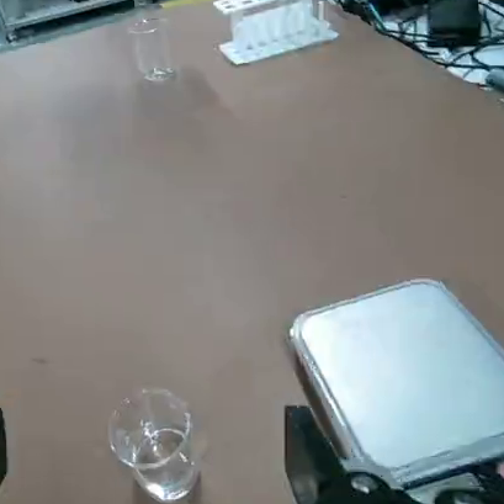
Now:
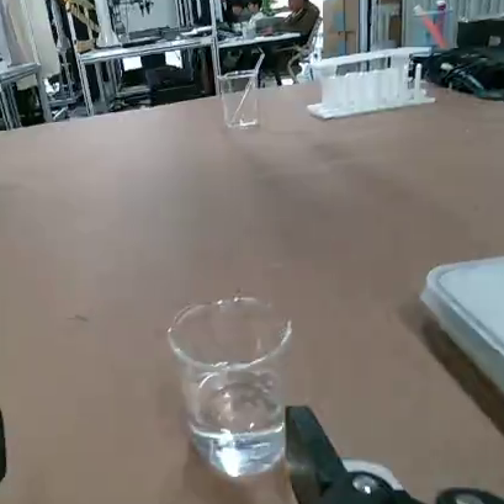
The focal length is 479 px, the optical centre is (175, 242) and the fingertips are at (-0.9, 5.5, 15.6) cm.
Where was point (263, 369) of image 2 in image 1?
[178, 431]
